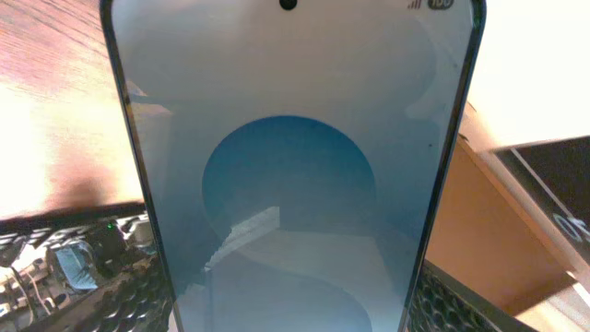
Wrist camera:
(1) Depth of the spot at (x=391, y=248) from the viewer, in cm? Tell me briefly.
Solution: The camera is 8.0 cm from the spot at (x=391, y=248).
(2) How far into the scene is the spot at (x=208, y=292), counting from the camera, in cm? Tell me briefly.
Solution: 8.7 cm from the camera.
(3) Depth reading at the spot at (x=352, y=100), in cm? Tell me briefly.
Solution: The spot at (x=352, y=100) sits about 6.5 cm away.
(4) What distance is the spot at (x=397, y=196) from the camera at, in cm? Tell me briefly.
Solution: Close to 7.4 cm.
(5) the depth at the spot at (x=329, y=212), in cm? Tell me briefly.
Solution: It's 7.6 cm away.
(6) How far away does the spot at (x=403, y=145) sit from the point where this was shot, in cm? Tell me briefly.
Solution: 6.9 cm.
